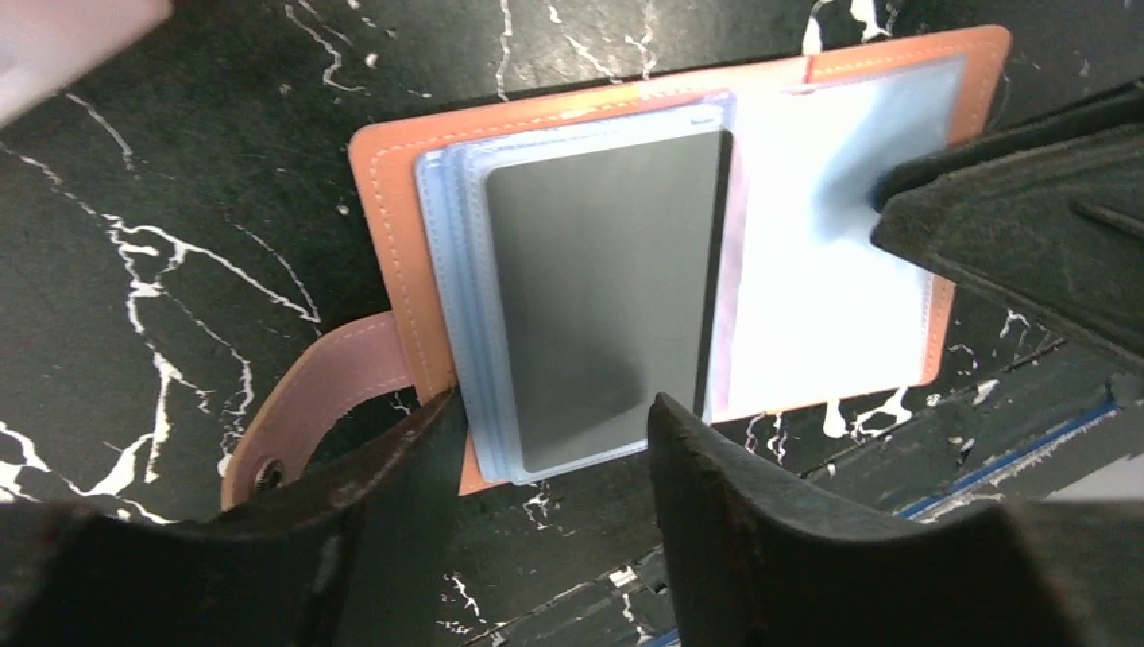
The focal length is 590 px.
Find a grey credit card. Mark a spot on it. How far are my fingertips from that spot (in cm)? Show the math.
Where the fingertips would meet: at (552, 398), depth ≈ 14.9 cm
Grey credit card: at (606, 216), depth ≈ 12.9 cm
Ahead = object depth − fingertip depth = 12.9 − 14.9 = -2.0 cm
Right of the fingertips ≈ 1.2 cm
Down from the fingertips ≈ -4.3 cm
Straight-line distance = √(ahead² + right² + down²) = √((-2.0)² + 1.2² + (-4.3)²) = 4.9 cm
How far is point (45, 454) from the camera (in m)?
0.125
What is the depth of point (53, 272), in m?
0.107
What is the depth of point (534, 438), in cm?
15.5
